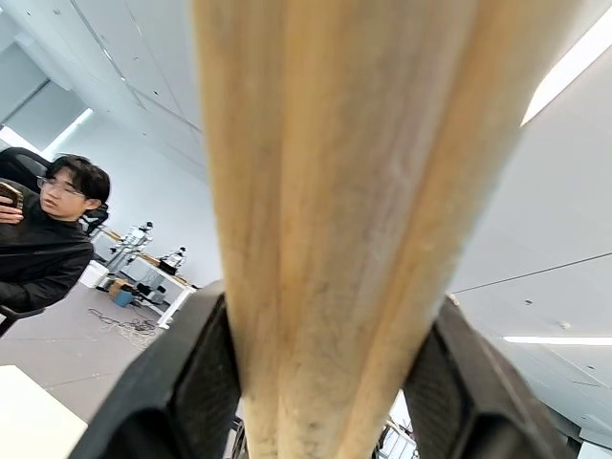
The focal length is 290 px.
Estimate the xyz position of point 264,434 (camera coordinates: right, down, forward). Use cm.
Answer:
(-1.5, 5.6, 8.9)

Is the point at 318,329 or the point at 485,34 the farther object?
the point at 318,329

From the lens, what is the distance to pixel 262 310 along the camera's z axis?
0.063 m

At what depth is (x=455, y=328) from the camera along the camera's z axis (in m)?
0.064

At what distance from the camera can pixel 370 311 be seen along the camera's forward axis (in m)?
0.061

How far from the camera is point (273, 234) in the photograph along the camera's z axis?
54mm

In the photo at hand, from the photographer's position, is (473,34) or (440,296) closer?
(473,34)

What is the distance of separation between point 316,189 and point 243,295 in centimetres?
2.9

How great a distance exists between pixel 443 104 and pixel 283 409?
79 mm

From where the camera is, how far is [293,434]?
0.278 feet

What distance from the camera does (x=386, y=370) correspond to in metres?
0.070

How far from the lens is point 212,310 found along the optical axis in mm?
69

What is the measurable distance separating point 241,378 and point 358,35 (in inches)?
3.03

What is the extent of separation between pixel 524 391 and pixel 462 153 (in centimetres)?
4.5

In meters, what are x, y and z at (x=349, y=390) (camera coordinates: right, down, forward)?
(0.009, 0.035, 0.073)

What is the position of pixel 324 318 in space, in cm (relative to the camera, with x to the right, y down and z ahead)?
(0.2, 1.4, 6.1)

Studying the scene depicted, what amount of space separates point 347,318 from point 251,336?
0.077 ft

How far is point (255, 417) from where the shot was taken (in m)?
0.084

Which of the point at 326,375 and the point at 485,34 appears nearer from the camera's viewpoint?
the point at 485,34

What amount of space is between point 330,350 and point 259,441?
0.163 feet

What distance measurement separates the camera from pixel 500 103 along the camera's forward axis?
0.041 meters
